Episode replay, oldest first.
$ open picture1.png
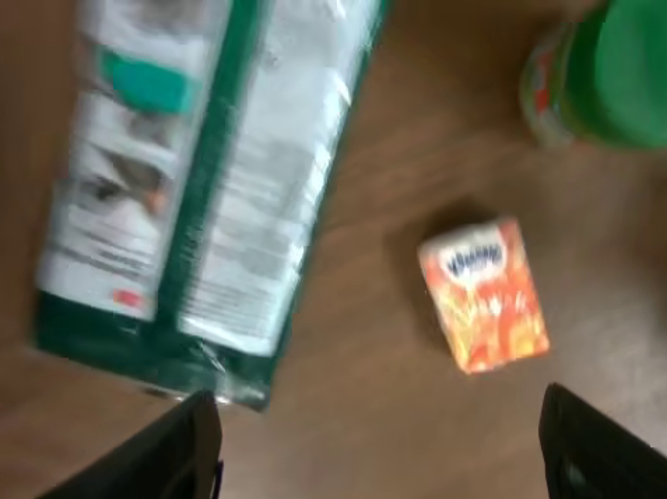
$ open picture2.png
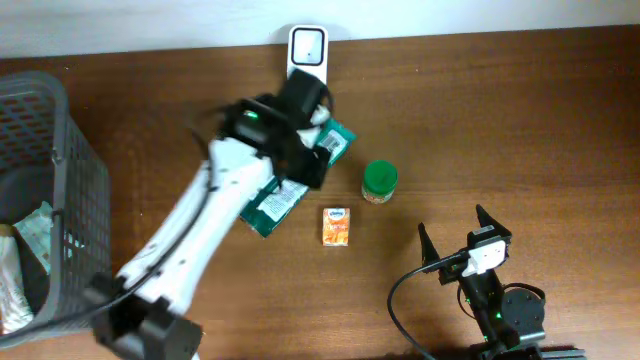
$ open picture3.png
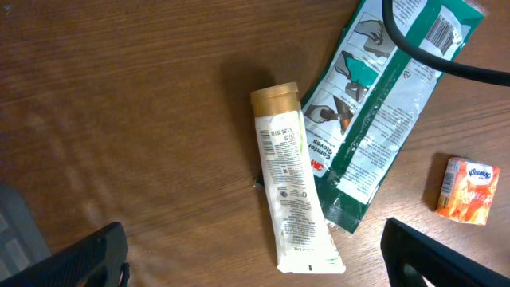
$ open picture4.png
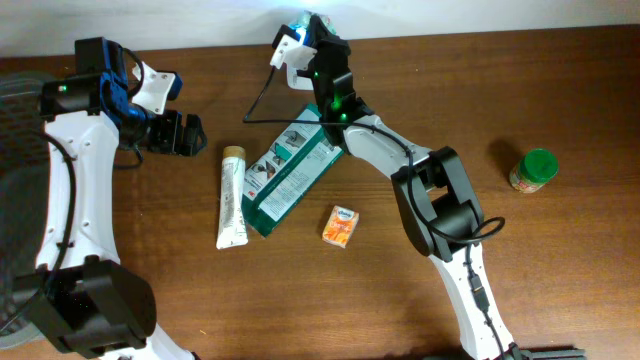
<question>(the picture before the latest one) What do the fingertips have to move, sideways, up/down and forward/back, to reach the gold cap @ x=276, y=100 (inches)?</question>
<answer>0.8 in to the right, then 0.1 in up, then 6.4 in forward</answer>
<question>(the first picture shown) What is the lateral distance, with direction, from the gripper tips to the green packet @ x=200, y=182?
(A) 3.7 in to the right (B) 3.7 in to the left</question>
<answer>B</answer>
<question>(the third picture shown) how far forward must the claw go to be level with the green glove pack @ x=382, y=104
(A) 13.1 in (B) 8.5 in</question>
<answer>B</answer>
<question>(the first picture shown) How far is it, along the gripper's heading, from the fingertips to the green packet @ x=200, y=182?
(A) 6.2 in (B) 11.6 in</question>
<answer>A</answer>
